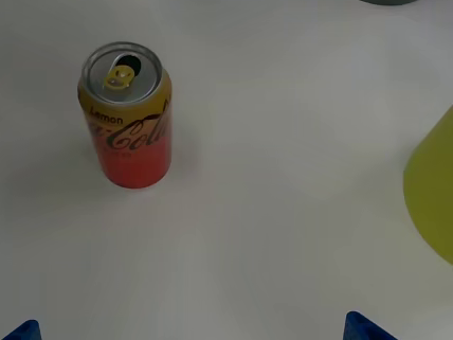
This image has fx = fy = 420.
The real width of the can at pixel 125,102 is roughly 6 centimetres.
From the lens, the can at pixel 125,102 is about 27 centimetres away.
